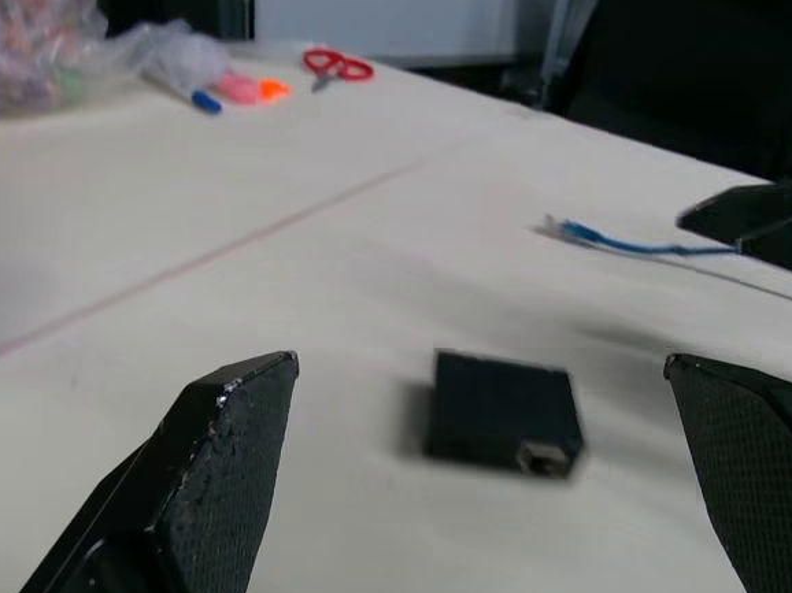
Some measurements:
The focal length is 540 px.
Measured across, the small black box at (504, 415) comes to 49 mm.
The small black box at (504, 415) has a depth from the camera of 180 mm.
